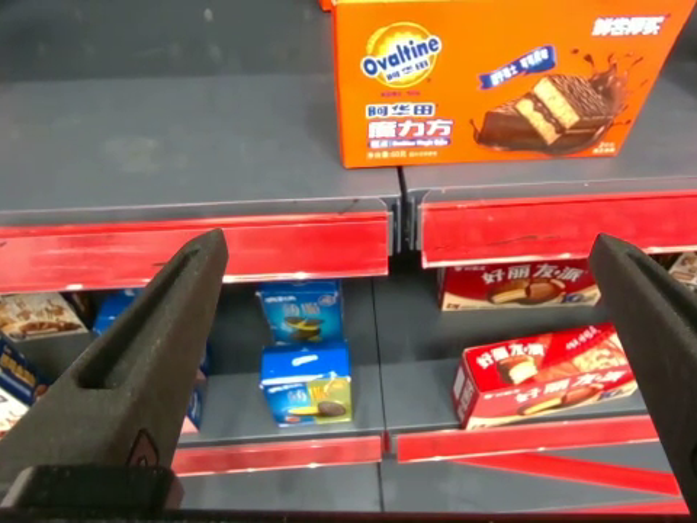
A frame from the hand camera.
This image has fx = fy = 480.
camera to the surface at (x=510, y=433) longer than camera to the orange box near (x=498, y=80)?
yes
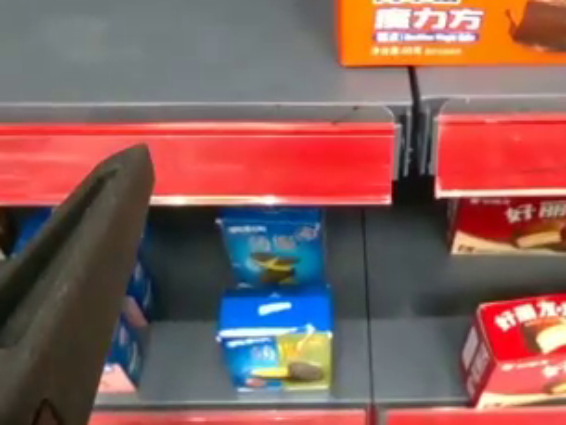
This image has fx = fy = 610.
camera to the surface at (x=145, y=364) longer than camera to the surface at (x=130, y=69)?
yes
